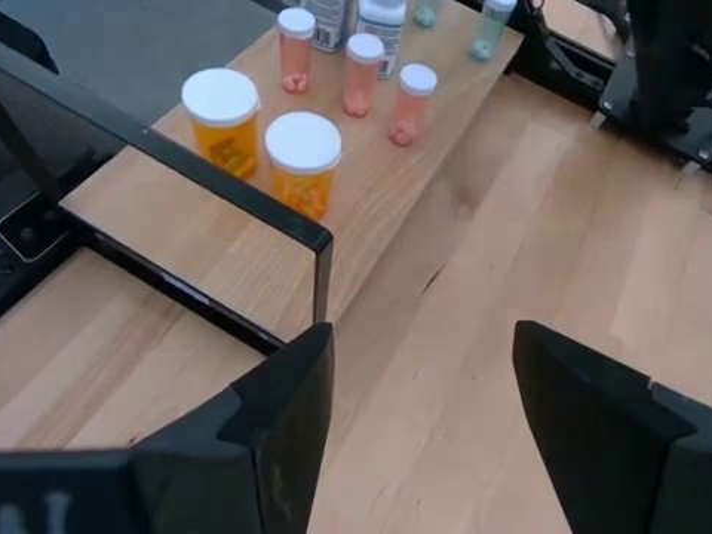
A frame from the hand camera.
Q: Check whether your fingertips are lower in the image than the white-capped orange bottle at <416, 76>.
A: Yes
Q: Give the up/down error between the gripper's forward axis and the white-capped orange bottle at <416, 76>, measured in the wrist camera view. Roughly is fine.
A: Up by 6 cm
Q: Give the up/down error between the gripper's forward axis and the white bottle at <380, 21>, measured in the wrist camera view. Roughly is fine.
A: Up by 10 cm
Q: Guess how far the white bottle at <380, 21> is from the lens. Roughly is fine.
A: 38 cm
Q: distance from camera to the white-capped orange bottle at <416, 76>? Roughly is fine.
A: 34 cm
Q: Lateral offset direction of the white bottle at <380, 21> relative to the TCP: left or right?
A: Left
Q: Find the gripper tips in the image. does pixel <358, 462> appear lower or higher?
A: Lower
